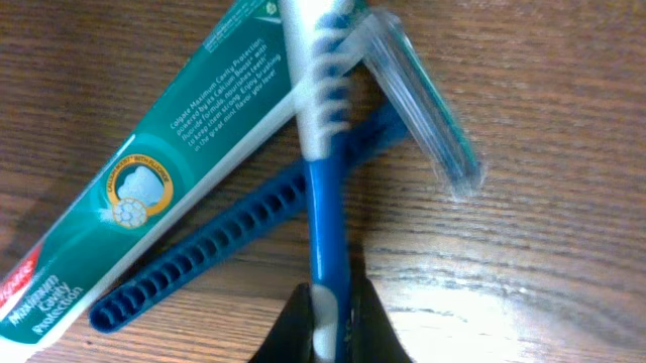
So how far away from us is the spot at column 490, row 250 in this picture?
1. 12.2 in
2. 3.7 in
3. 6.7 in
2. 3.7 in
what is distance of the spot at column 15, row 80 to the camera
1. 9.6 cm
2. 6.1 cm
1. 9.6 cm
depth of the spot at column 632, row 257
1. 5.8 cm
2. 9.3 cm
2. 9.3 cm
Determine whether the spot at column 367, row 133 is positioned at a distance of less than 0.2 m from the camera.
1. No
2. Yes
2. Yes
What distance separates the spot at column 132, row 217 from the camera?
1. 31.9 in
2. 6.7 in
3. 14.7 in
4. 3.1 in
4. 3.1 in
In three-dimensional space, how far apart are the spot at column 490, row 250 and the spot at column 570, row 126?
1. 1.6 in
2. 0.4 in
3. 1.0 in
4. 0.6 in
1. 1.6 in
